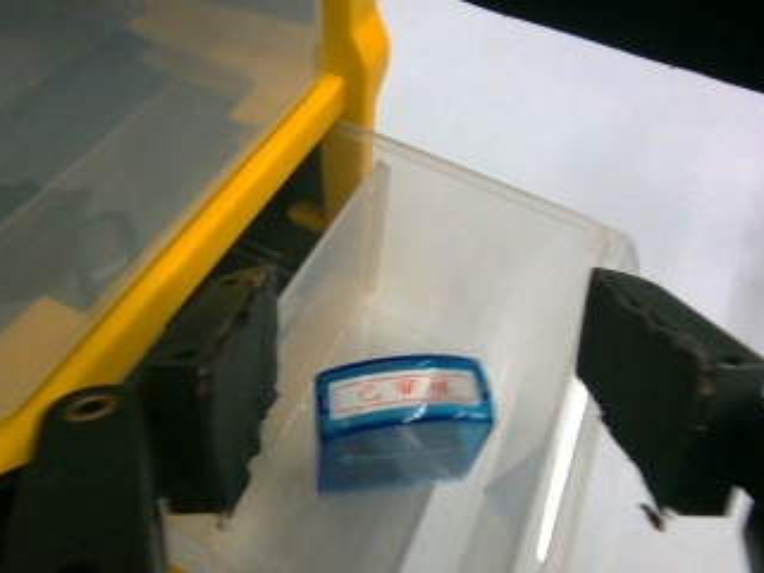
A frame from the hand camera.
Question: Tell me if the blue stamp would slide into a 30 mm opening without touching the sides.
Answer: no

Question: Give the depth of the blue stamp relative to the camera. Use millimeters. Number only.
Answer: 130

